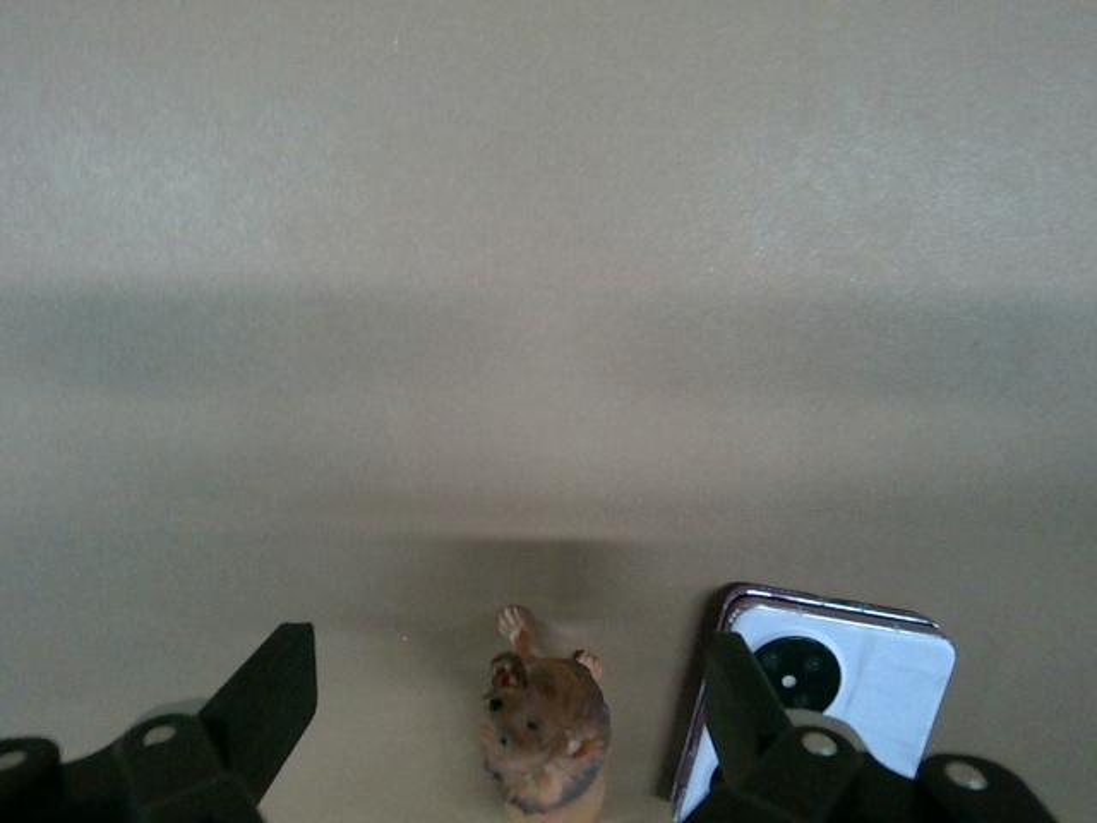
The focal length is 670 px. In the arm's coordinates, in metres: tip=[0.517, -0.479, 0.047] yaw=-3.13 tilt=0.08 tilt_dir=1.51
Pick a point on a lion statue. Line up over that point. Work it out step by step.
Lion statue: at (545, 729)
Spot straight below the gripper: (512, 670)
Error right in the image: about 0.009 m
Error up in the image: about -0.009 m
Image right, in the arm's axes = (cos(yaw), sin(yaw)) = (cos(-3.13), sin(-3.13)) = (-1.000, -0.012)
Image up, in the arm's axes = (-sin(yaw), cos(yaw)) = (0.012, -1.000)
Move = error right * image right + error up * image up = 0.009 * (-1.000, -0.012) + (-0.009) * (0.012, -1.000) = (-0.009, 0.009) m
Target = tip + move = (0.517, -0.479) + (-0.009, 0.009) = (0.508, -0.470) m
Distance to move = sqrt((-0.009)^2 + 0.009^2) = 0.013 m
Already lined up (within 0.02 m)? 0.013 < 0.02, so yes
